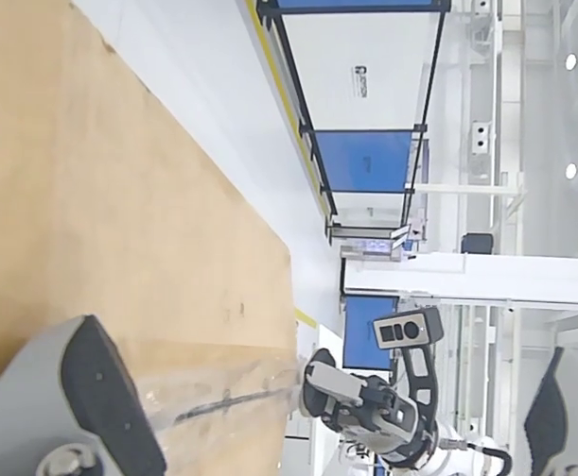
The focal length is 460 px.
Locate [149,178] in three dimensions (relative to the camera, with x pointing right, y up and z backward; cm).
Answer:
(-4.6, 1.9, -16.0)

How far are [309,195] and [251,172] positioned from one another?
2.063 meters

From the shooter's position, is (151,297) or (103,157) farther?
(151,297)

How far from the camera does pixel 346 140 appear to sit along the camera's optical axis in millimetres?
4525

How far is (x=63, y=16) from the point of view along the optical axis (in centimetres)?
13.0

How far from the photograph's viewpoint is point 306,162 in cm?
474.9

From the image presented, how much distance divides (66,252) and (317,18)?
131.19 inches

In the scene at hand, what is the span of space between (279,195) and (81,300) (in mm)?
3638

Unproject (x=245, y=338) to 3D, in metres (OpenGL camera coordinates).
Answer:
(-0.024, -0.056, -0.250)

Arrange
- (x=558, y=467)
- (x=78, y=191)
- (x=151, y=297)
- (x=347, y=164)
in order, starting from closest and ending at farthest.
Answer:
(x=558, y=467) → (x=78, y=191) → (x=151, y=297) → (x=347, y=164)

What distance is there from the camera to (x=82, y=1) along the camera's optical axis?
4.716 ft

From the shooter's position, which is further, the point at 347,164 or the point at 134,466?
the point at 347,164

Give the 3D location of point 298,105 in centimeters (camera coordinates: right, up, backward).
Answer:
(9.1, 112.8, -418.4)

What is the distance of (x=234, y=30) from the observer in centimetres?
268.0

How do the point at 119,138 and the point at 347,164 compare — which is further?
the point at 347,164

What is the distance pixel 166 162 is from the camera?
0.172 meters

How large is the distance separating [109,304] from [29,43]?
6.7cm

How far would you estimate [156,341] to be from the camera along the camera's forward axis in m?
0.160

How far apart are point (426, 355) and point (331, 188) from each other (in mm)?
5223

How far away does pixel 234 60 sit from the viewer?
8.788 ft

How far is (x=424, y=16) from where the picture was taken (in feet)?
9.779

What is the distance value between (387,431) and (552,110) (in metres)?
7.882

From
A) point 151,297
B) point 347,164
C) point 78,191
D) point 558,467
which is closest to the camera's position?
point 558,467
